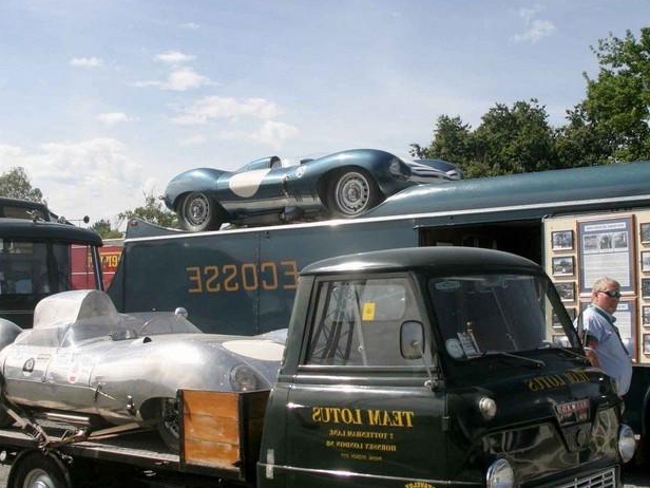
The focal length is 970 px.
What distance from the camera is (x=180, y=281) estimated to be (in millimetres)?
13955

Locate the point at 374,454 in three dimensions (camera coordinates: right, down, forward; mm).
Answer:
(267, 1144, 5270)

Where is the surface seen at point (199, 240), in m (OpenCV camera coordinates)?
(-1.76, -0.05, 13.66)

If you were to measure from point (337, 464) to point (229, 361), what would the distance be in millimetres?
1336

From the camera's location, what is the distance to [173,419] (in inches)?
265

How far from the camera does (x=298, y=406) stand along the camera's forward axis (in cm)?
564

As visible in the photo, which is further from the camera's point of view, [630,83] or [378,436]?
[630,83]

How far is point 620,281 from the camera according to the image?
31.0 feet

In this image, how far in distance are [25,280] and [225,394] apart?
10611 mm

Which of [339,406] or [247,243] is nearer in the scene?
[339,406]

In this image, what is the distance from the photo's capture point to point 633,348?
929 centimetres

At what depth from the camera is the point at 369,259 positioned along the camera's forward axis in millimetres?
5693

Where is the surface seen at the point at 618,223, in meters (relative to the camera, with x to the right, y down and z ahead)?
(2.88, -0.20, 9.54)

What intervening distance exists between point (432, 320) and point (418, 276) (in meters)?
0.27

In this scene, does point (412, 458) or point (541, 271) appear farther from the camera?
point (541, 271)

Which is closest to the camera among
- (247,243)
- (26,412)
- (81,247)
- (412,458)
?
(412,458)

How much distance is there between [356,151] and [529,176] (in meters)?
2.28

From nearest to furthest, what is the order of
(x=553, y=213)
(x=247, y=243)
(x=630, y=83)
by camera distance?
(x=553, y=213), (x=247, y=243), (x=630, y=83)

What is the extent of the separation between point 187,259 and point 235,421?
8.14m

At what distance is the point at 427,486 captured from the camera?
5.03 metres

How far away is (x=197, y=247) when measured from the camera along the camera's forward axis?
44.9 feet

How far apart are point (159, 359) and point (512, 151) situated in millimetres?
43575

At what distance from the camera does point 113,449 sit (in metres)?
6.71
